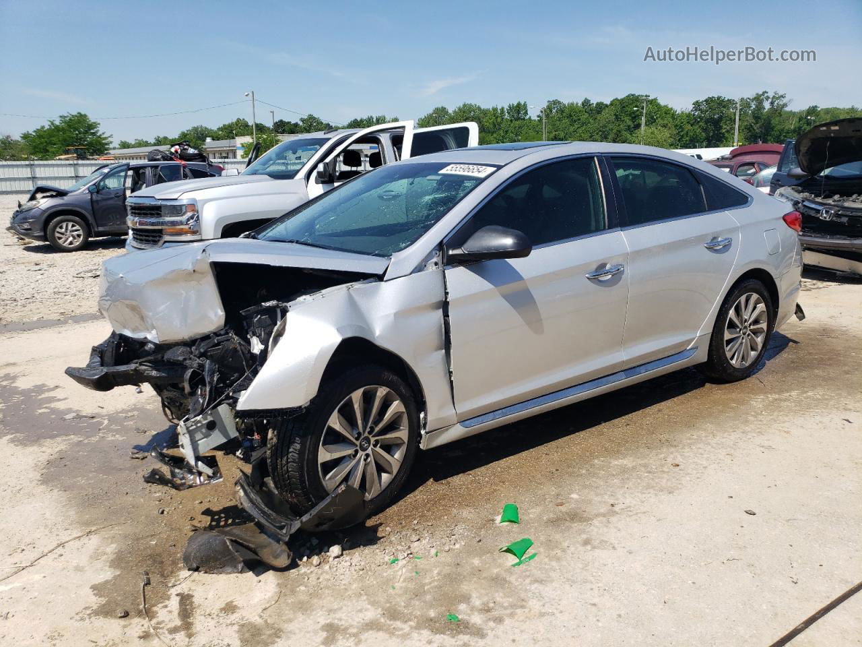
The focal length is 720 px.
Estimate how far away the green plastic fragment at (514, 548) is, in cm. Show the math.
Edge pixels: (506, 553), (530, 538)
Physical size ≈ 13.4 cm
Apparent size = sqrt((530 - 506)^2 + (553 - 538)^2) = 28 px
Distance from the camera = focal length * physical size / apparent size = 720 * 13.4 / 28 = 344.6 cm
